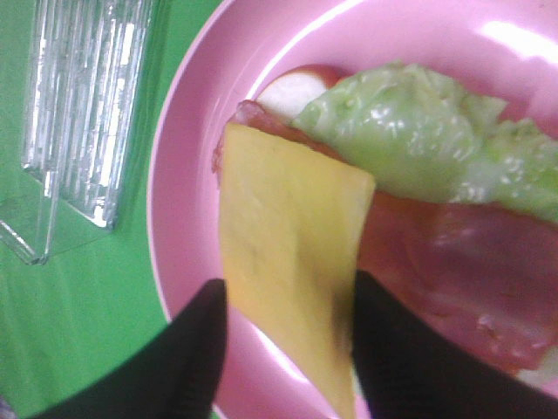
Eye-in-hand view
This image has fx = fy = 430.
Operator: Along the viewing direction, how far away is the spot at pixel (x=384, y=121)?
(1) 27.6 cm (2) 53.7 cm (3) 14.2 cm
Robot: 3
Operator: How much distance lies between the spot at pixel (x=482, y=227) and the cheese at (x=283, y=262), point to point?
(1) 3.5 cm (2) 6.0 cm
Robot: 2
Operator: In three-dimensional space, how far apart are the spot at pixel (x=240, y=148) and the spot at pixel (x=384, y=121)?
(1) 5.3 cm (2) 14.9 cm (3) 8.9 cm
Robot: 1
